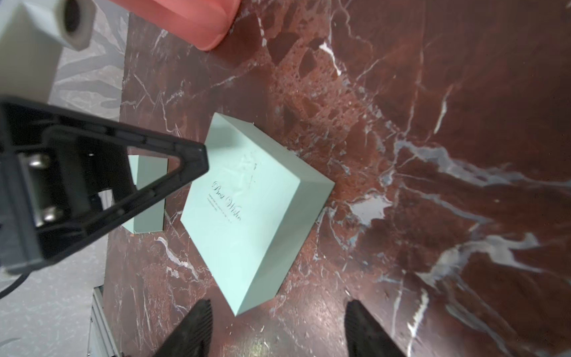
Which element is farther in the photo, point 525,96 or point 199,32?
point 199,32

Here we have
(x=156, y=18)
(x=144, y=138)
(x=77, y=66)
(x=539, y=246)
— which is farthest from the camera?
(x=77, y=66)

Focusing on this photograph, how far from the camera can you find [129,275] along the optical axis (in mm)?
374

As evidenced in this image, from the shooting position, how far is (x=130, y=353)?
35.5 centimetres

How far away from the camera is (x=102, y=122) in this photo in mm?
100

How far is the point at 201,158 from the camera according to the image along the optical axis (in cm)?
12.6

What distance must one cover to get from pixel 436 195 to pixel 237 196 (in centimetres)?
10.5

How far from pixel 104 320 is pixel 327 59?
632 millimetres

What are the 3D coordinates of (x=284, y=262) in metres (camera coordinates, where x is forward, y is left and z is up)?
(0.145, 0.001, -0.051)

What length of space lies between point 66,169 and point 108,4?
0.617m

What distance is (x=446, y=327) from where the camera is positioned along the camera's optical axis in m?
0.101

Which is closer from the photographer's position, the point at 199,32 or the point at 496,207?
the point at 496,207

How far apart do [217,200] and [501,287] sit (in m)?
0.148

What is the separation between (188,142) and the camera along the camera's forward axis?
0.121 meters

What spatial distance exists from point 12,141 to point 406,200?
0.559 ft

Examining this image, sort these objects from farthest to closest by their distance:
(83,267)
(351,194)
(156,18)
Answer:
(83,267) > (156,18) > (351,194)

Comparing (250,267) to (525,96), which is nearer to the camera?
(525,96)

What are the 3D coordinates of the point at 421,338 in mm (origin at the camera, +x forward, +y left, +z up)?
(106, -63, -69)

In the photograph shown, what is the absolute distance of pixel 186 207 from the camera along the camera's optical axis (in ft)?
0.589

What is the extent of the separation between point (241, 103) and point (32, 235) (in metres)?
0.156

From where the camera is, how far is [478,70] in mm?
99

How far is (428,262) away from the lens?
10.6cm

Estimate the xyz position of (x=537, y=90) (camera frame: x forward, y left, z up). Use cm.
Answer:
(8.8, -9.4, 3.0)
